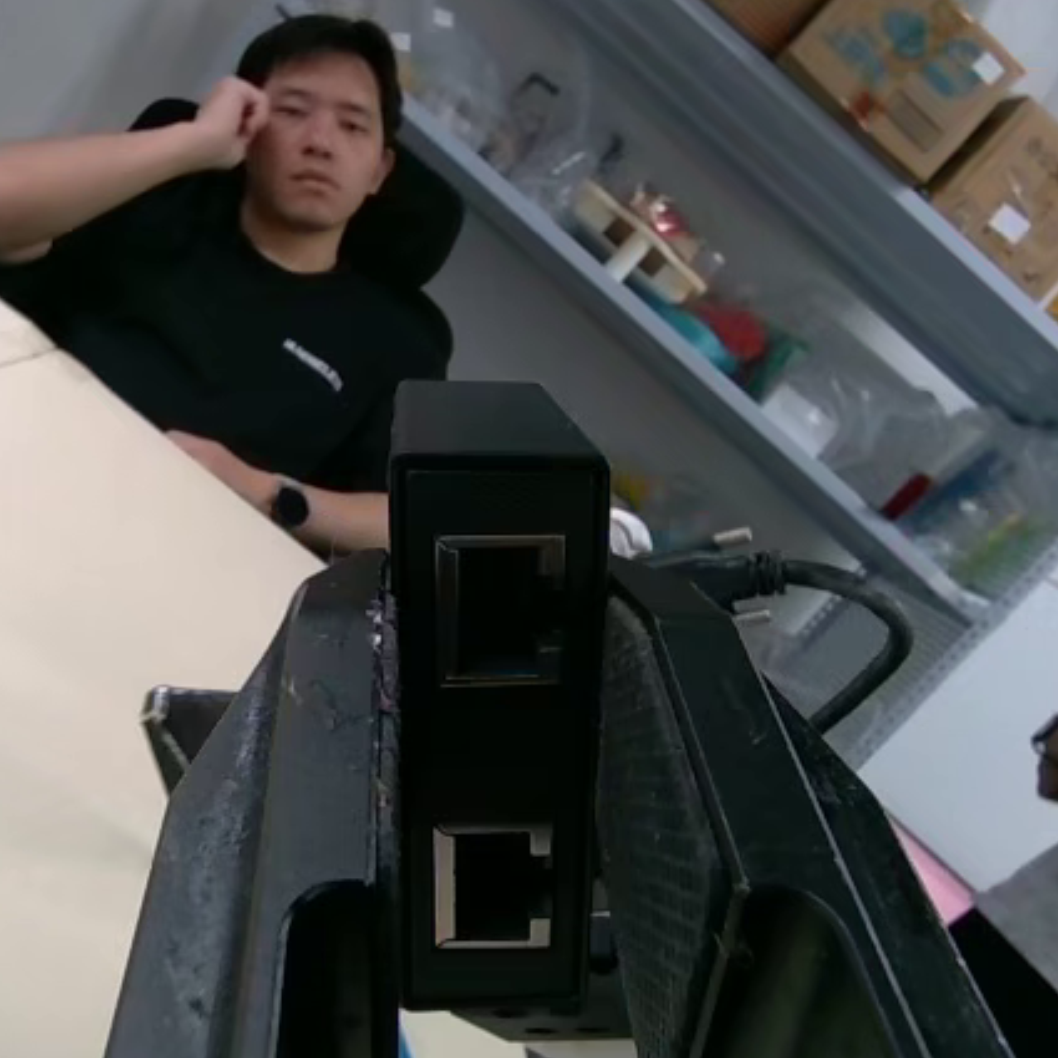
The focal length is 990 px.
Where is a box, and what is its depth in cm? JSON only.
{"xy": [496, 710], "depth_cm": 8.9}
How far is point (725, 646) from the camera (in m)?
0.076
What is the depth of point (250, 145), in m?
1.060
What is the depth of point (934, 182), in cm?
147.9
